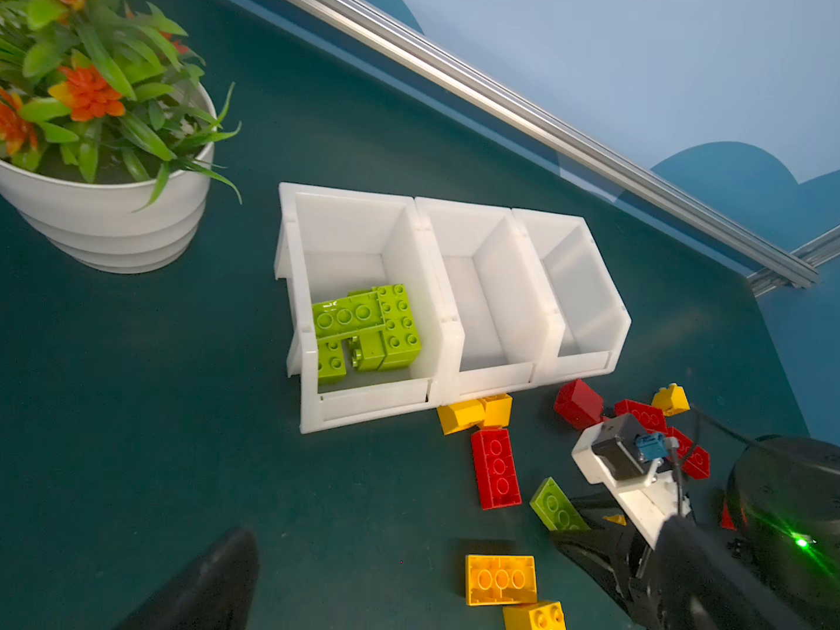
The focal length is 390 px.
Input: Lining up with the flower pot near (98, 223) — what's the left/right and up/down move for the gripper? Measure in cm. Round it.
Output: left: 21 cm, then up: 3 cm
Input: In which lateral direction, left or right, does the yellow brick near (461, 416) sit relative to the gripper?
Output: right
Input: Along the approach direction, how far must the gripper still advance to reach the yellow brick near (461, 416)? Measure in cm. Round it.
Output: 22 cm
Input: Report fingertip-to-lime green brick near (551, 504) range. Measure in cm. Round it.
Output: 30 cm
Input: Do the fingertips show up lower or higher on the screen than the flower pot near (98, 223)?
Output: lower
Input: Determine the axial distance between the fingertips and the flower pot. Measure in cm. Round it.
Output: 18 cm
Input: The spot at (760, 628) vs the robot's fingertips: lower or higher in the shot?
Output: lower
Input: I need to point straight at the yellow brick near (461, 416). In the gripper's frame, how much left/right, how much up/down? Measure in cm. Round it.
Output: right: 1 cm, then down: 15 cm
